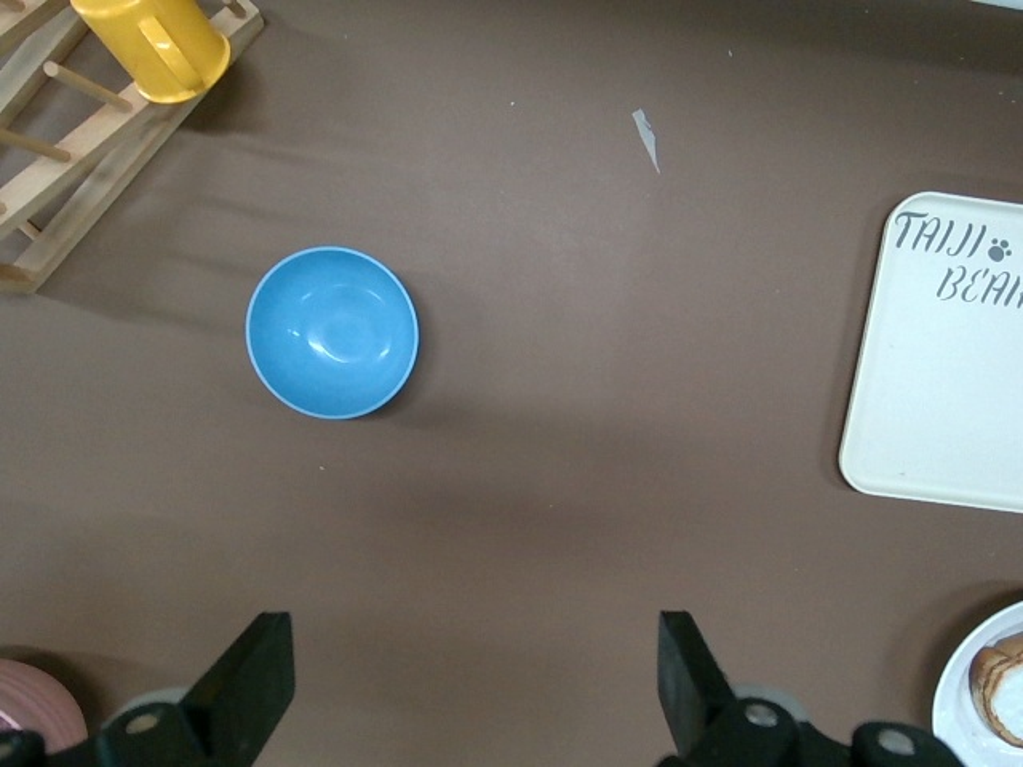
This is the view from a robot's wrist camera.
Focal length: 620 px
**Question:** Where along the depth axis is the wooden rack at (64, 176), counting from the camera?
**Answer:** 45.2 centimeters or so.

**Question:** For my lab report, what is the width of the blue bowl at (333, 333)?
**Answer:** I'd estimate 13.7 centimeters.

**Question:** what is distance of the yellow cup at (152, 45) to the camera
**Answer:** The yellow cup at (152, 45) sits about 40.7 centimeters away.

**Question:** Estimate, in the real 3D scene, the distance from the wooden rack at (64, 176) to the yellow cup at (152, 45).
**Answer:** Approximately 12.5 centimeters.

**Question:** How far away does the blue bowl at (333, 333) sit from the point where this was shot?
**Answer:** That's 52.5 centimeters.

